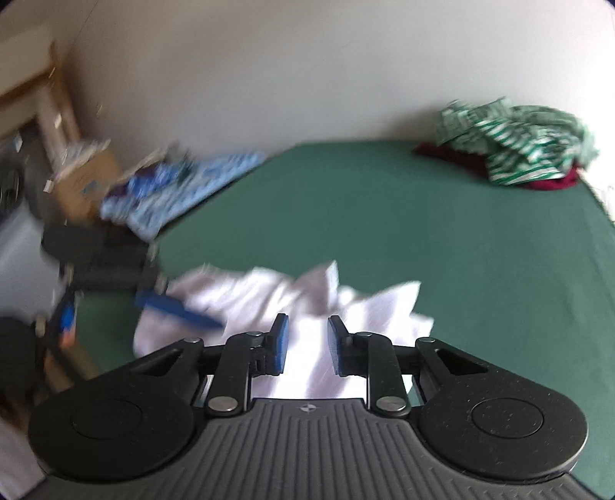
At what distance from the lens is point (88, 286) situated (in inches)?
5.27

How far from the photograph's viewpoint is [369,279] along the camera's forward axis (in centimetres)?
30.5

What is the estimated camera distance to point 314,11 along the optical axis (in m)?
0.575

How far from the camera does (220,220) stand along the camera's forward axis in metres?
0.510

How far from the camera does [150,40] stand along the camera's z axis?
2.746 feet

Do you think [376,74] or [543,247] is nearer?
[543,247]

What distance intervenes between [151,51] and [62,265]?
1254mm

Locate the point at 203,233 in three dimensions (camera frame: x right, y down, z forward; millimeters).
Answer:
(-182, -32, 482)

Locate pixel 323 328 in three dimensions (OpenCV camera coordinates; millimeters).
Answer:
(10, 47, 172)

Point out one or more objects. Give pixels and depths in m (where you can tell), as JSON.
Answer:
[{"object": "white cloth", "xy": [269, 292]}, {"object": "cardboard box", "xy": [84, 184], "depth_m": 0.941}]

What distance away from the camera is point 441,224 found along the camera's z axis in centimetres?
35.5

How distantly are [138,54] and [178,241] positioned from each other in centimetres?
111.9

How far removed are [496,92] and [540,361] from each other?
2.034 feet

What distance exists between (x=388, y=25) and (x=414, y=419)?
776 millimetres

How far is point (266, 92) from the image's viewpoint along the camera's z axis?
808mm

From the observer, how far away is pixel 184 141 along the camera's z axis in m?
1.109

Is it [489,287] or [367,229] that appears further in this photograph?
[367,229]

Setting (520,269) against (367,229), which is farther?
(367,229)
